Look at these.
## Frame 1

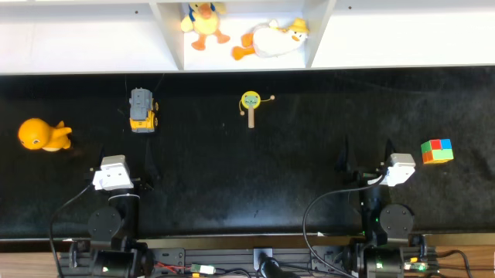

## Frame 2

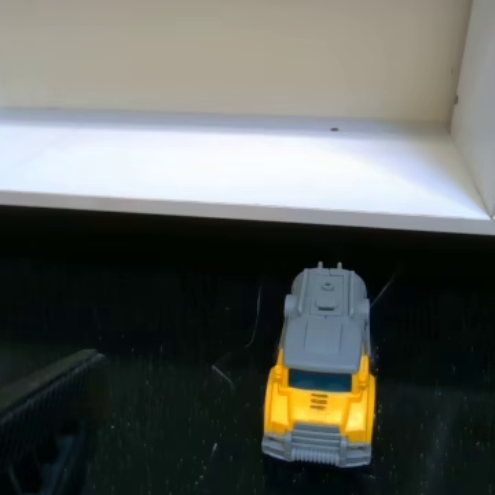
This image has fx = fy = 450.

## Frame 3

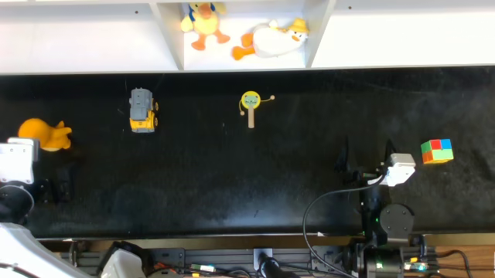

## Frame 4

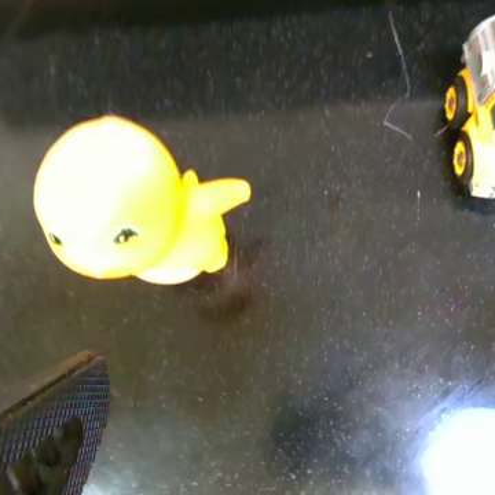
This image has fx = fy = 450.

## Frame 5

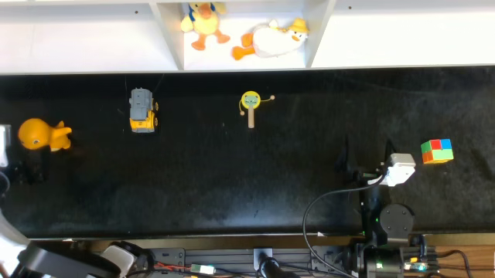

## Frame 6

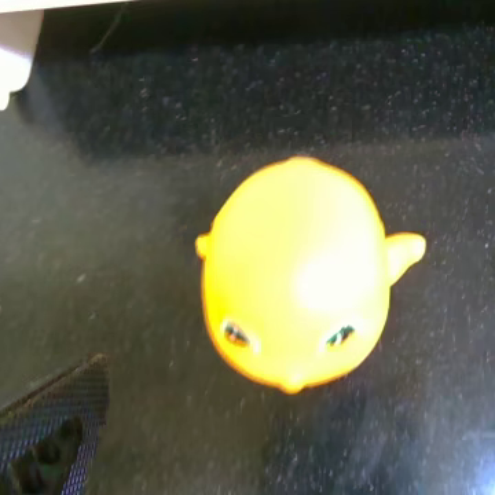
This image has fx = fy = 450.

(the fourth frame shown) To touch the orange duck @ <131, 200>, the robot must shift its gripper 76 mm to the left, 11 mm up and 98 mm forward.
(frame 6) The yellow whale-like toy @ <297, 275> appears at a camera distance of 120 mm.
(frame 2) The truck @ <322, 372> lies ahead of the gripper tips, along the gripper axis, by 97 mm.
